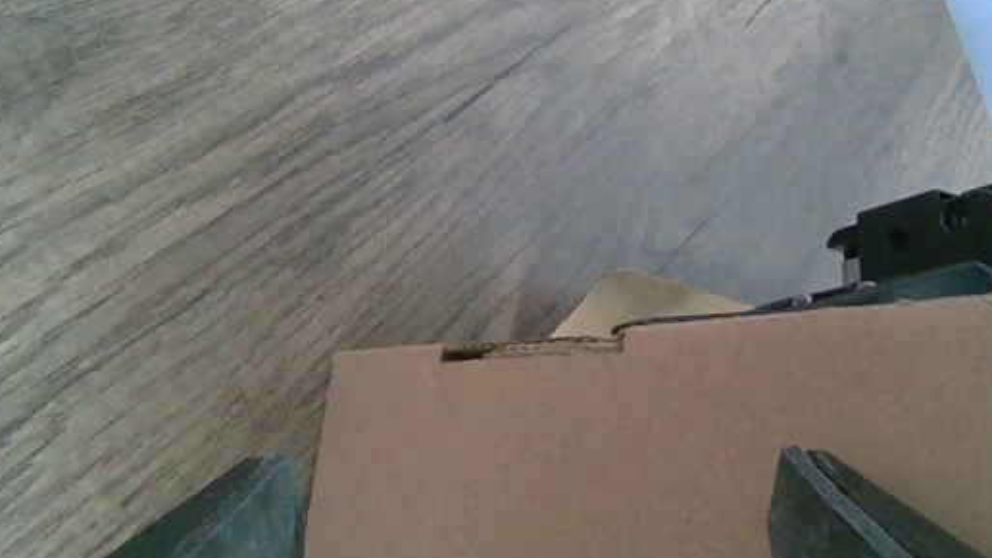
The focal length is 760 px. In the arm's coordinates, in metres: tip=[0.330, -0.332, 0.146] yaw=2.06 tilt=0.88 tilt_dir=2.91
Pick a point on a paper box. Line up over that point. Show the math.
Paper box: at (535, 507)
Spot straight below the gripper: (219, 429)
Error right in the picture ≈ 0.028 m
Error up in the picture ≈ -0.009 m
Picture right, in the arm's axes = (cos(yaw), sin(yaw)) = (cos(2.06), sin(2.06)) = (-0.470, 0.883)
Picture up, in the arm's axes = (-sin(yaw), cos(yaw)) = (-0.883, -0.470)
Move = error right × picture right + error up × picture up = 0.028 × (-0.470, 0.883) + (-0.009) × (-0.883, -0.470) = (-0.005, 0.029) m
Target = tip + move = (0.330, -0.332) + (-0.005, 0.029) = (0.325, -0.303) m
Length of the move = √((-0.005)² + 0.029²) = 0.029 m
Lined up before moving (within 0.02 m)? 0.029 ≥ 0.02, so no
